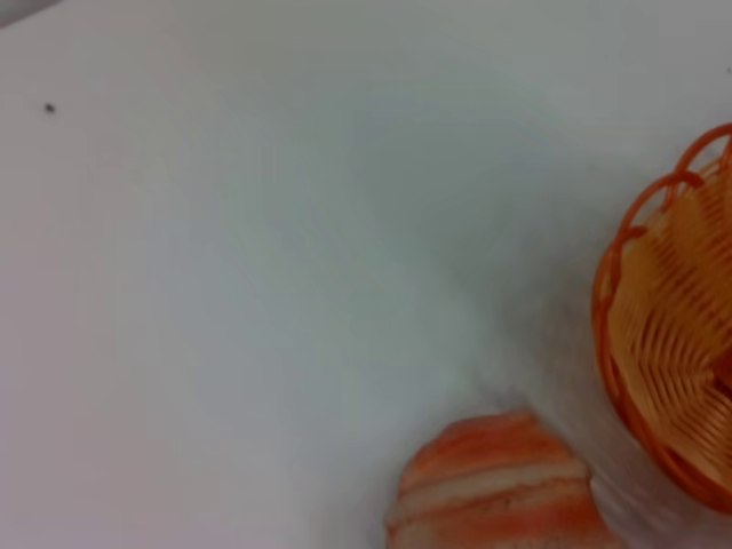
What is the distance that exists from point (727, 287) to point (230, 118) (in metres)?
0.20

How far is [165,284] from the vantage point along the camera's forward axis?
0.808ft

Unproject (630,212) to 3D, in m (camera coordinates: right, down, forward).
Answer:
(0.097, -0.023, 0.250)

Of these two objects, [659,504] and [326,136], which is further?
[326,136]

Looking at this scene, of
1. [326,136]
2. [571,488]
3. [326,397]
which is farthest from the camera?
[326,136]

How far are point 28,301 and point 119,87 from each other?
101 millimetres

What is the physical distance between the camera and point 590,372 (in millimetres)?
239

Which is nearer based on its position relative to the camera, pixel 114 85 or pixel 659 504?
pixel 659 504

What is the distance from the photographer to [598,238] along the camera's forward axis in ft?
0.88

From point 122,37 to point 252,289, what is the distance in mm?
139

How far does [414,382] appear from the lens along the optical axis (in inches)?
9.20

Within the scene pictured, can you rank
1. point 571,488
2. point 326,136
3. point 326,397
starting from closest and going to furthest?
point 571,488 < point 326,397 < point 326,136

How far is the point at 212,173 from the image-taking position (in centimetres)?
27.2

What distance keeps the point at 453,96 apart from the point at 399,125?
0.03 meters

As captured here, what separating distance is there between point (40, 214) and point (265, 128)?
0.299ft

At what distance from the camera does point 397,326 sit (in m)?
0.24

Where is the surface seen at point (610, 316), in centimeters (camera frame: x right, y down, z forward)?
(7.5, 1.2, 20.9)

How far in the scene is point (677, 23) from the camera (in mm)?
330

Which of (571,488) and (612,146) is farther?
(612,146)

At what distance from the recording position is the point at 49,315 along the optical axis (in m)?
0.24

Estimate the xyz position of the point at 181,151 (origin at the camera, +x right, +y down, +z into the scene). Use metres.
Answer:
(-0.070, -0.050, 0.276)

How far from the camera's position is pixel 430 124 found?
0.29 m

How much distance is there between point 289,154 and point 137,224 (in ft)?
0.21
